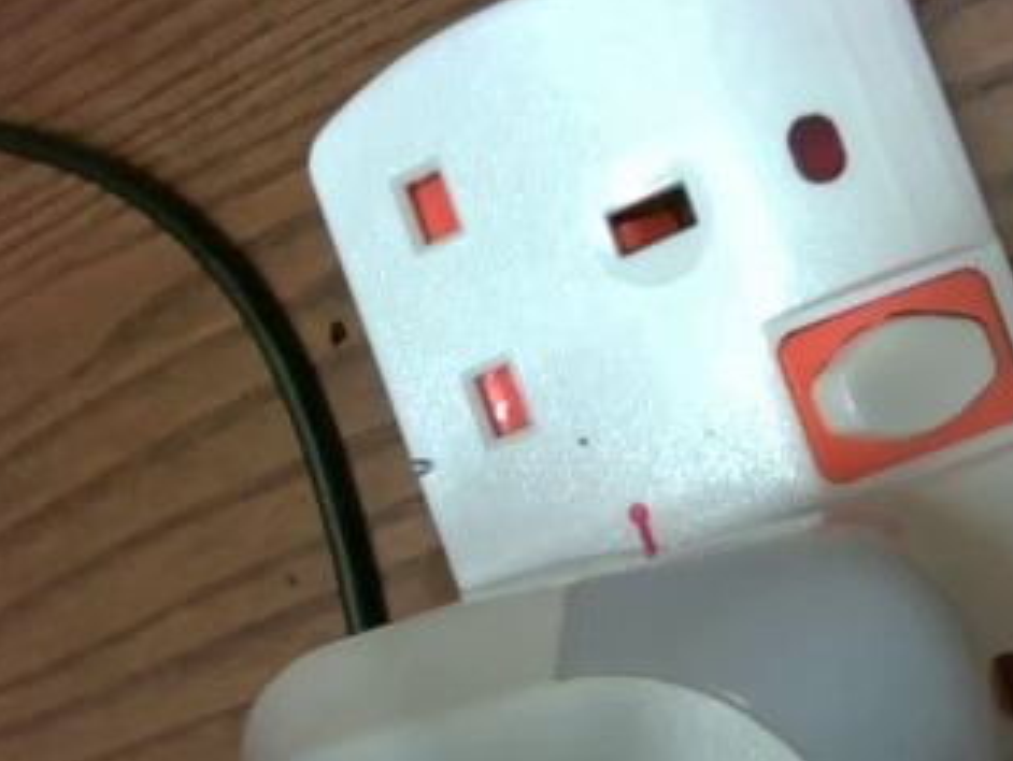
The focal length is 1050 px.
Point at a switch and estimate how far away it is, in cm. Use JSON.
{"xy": [911, 369], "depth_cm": 10.0}
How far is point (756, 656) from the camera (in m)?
0.07
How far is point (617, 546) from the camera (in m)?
0.11
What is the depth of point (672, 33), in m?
0.10
